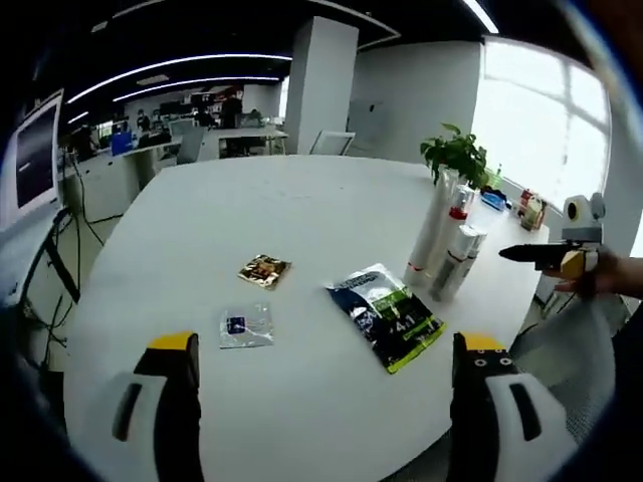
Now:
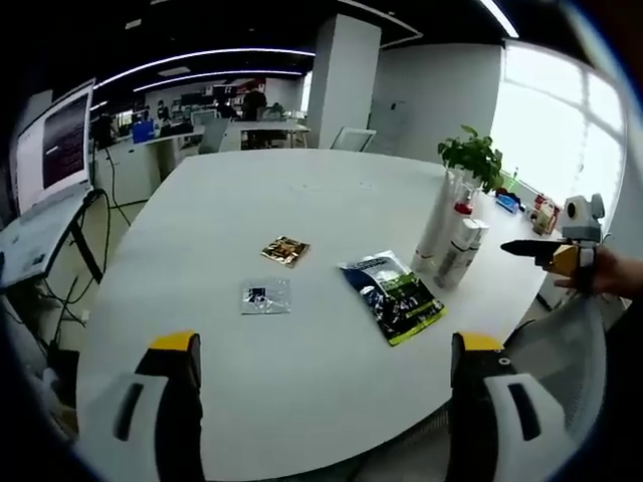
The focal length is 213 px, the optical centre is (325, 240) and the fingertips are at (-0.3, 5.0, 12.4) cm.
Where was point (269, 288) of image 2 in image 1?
[249, 317]
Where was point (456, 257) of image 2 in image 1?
[454, 268]
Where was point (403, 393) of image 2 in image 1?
[405, 421]
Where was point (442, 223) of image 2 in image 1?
[437, 231]
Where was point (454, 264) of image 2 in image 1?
[451, 275]
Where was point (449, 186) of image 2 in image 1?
[444, 191]
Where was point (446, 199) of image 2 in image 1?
[441, 205]
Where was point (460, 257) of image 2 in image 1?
[458, 267]
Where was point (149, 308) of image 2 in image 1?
[125, 340]
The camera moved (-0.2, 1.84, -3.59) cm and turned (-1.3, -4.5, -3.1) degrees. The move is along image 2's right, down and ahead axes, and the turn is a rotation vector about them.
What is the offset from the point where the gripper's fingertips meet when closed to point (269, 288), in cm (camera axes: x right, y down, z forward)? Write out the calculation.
Same point in image 1: (249, 317)
Lens distortion: too large to triangulate
Depth by eye ~ 28.8 cm
Right of the camera ~ -7.9 cm
Down from the camera ~ 6.8 cm
Offset = (right, down, depth) - fingertips = (-7.9, 6.8, 28.8) - (-0.3, 5.0, 12.4) = (-7.6, 1.8, 16.4) cm
Between the fingers? no
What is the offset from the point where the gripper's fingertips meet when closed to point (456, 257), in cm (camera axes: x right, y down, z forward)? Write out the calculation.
Same point in image 1: (454, 268)
Lens distortion: too large to triangulate
Depth by eye ~ 28.6 cm
Right of the camera ~ 20.5 cm
Down from the camera ~ 2.7 cm
Offset = (right, down, depth) - fingertips = (20.5, 2.7, 28.6) - (-0.3, 5.0, 12.4) = (20.8, -2.3, 16.2) cm
Between the fingers? no
